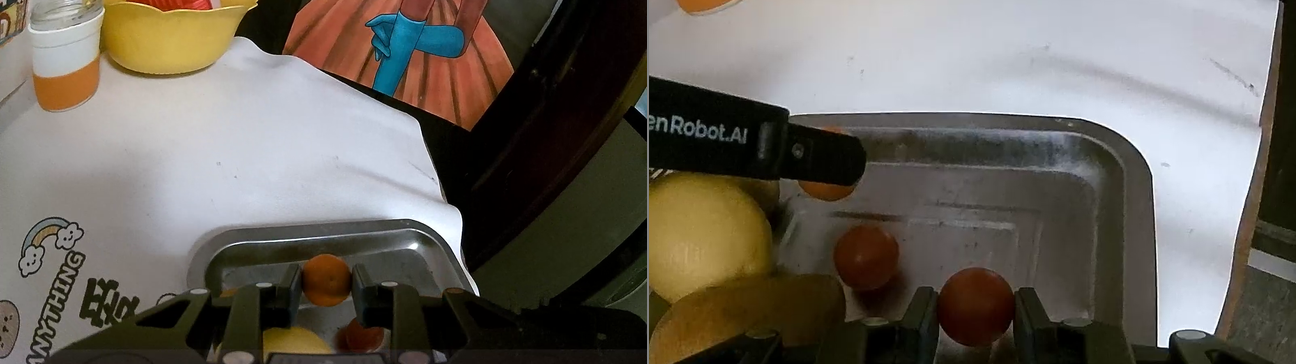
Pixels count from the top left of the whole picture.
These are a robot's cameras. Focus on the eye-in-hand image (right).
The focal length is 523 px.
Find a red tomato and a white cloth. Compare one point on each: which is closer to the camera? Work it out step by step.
Red tomato: pixel (975, 306), depth ≈ 13.1 cm
White cloth: pixel (1039, 45), depth ≈ 32.7 cm
Comparison: 13.1 < 32.7
Closer: red tomato
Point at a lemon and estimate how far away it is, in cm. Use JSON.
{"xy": [698, 235], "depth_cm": 16.3}
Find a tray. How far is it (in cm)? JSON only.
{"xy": [1115, 183], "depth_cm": 20.8}
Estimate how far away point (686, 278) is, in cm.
16.1
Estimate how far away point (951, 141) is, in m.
0.240
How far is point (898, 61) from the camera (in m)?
0.324
